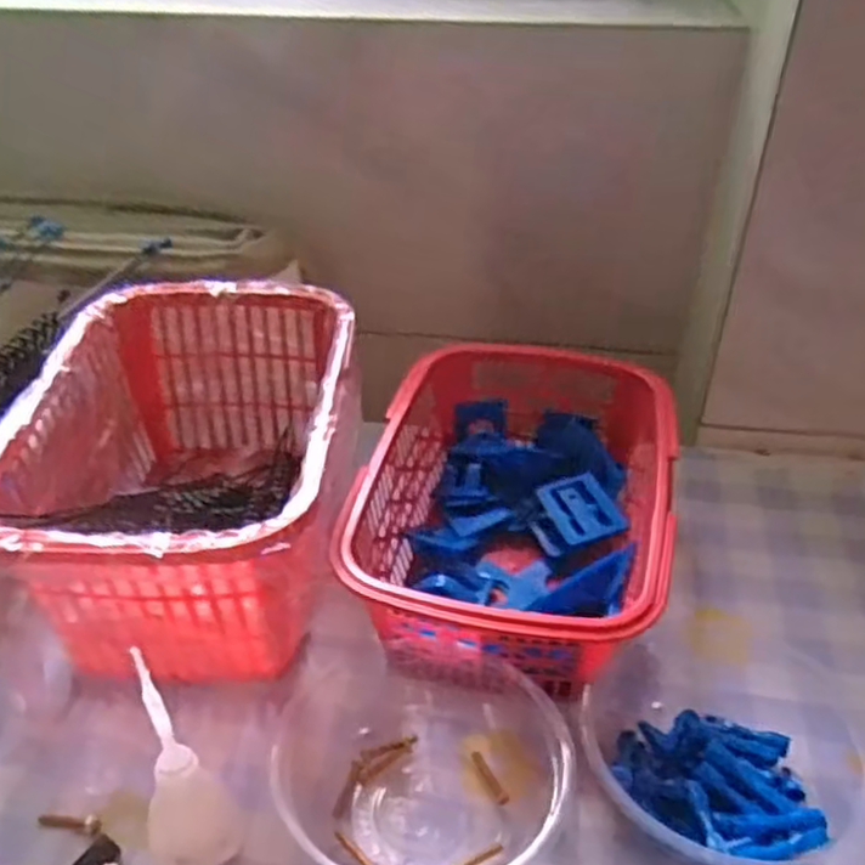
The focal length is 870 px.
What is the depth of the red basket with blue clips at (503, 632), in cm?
46.2
